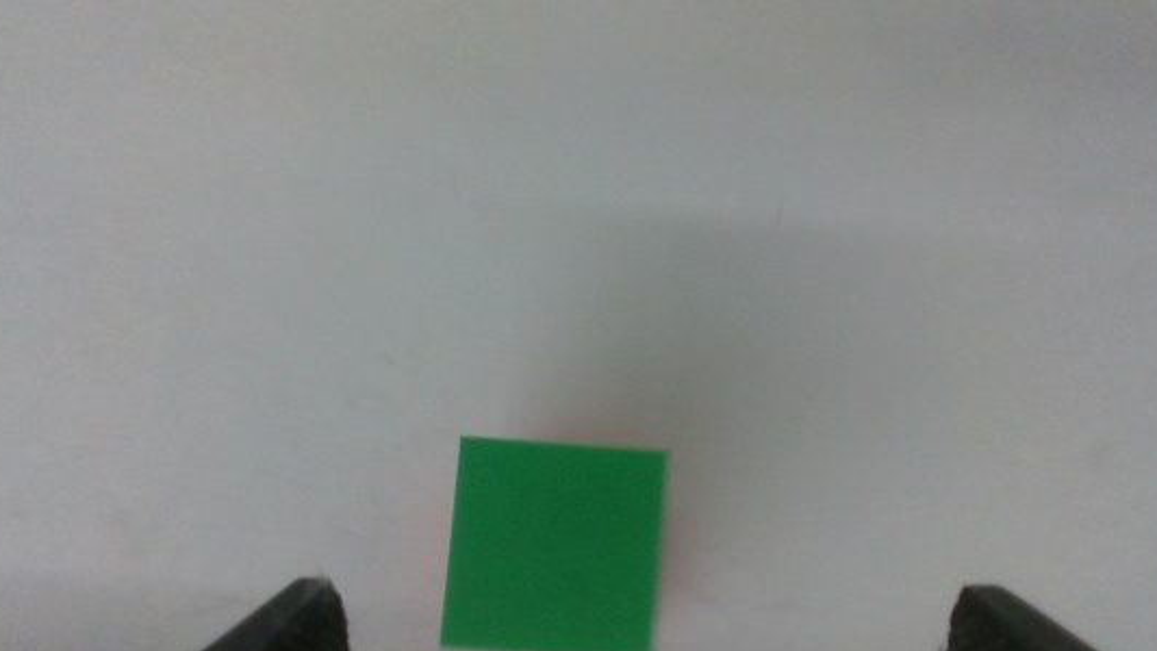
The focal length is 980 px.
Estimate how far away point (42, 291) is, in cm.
34.6
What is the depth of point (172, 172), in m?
0.355
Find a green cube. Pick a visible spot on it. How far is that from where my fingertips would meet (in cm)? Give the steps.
Where the fingertips would meet: pixel (647, 650), depth: about 11.9 cm
Green cube: pixel (554, 545), depth: about 23.8 cm
Forward = object depth - fingertip depth = 23.8 - 11.9 = 11.9 cm
Right of the fingertips: about -1.6 cm
Down from the fingertips: about 0.7 cm
Straight-line distance = sqrt(forward^2 + right^2 + down^2) = sqrt(11.9^2 + (-1.6)^2 + 0.7^2) = 12.0 cm
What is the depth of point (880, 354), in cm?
34.8
